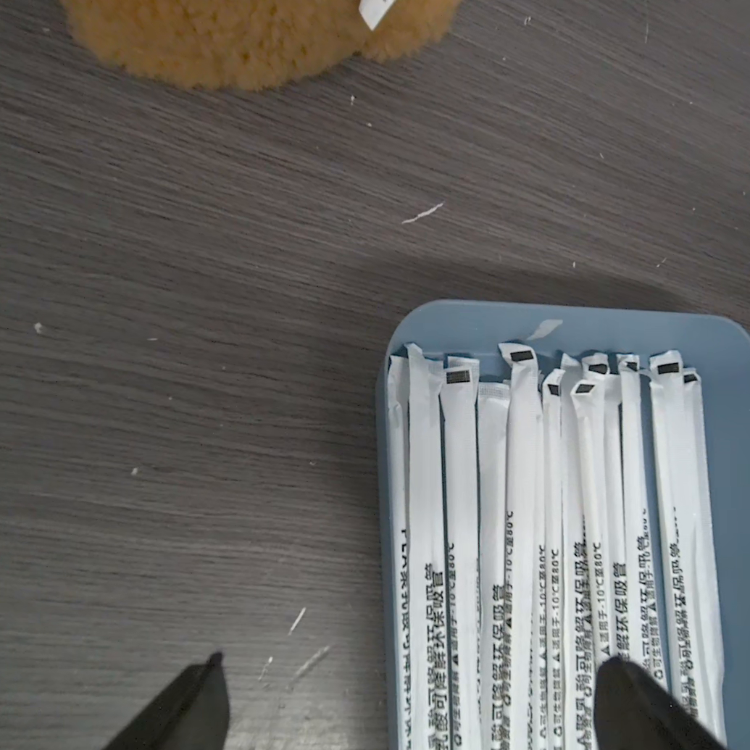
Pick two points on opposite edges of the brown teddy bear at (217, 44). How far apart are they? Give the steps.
True size ~ 13.0 cm
Edges: (83, 44), (425, 44)
Size in pixels = 425 - 83 = 342 px
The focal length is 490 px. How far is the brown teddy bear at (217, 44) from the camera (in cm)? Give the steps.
Distance = focal length * true size / size in pixels = 490 * 13.0 / 342 = 18.6 cm
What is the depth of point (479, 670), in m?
0.20
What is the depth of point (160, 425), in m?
0.18
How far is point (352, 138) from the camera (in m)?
0.22
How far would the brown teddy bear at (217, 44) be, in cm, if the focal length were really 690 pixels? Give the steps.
Distance = focal length * true size / size in pixels = 690 * 13.0 / 342 = 26.2 cm
